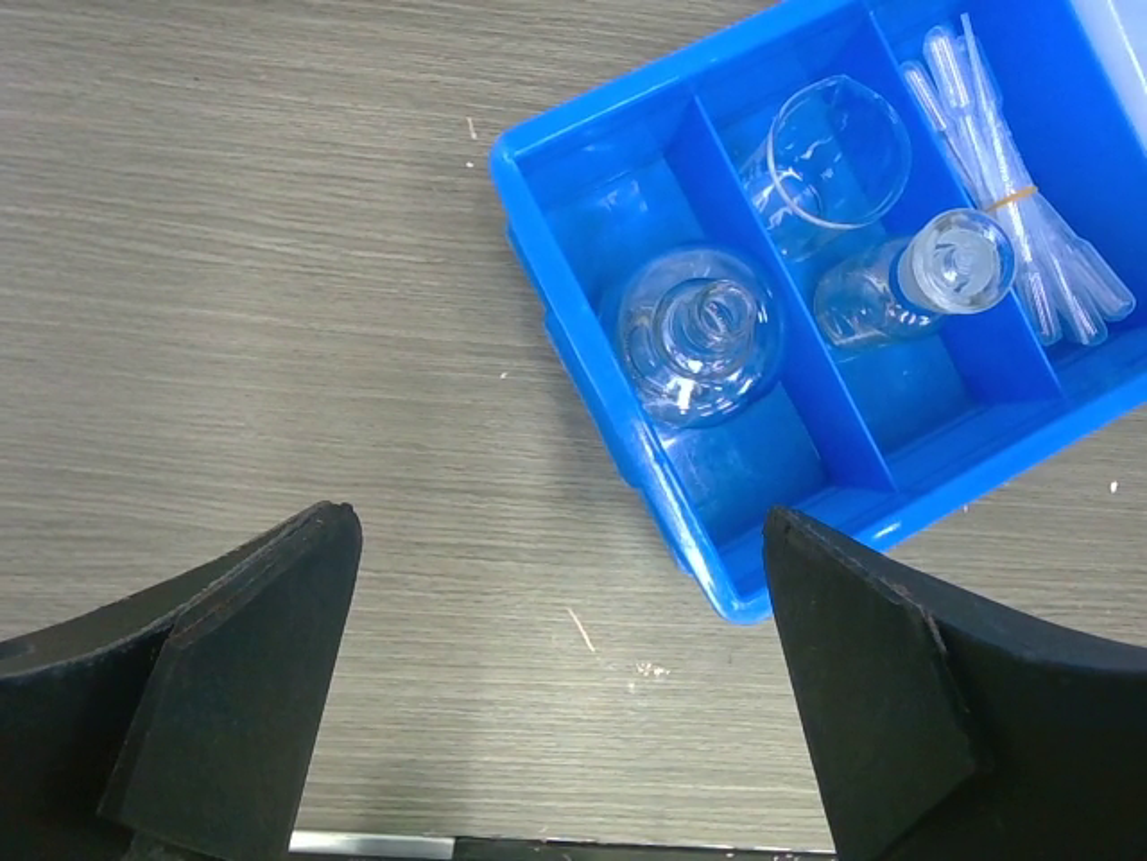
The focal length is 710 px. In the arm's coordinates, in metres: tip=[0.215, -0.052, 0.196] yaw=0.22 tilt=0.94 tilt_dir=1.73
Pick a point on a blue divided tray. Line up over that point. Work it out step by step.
Blue divided tray: at (671, 139)
Spot straight below the gripper: (534, 497)
Offset right in the image ≈ 0.060 m
Offset up in the image ≈ 0.158 m
Image right, in the arm's axes = (cos(yaw), sin(yaw)) = (cos(0.22), sin(0.22)) = (0.976, 0.218)
Image up, in the arm's axes = (-sin(yaw), cos(yaw)) = (-0.218, 0.976)
Move = offset right × image right + offset up × image up = 0.060 × (0.976, 0.218) + 0.158 × (-0.218, 0.976) = (0.024, 0.167) m
Target = tip + move = (0.215, -0.052) + (0.024, 0.167) = (0.239, 0.115) m
Length of the move = √(0.024² + 0.167²) = 0.169 m
Lined up already (within 0.02 m)? 0.169 ≥ 0.02, so no
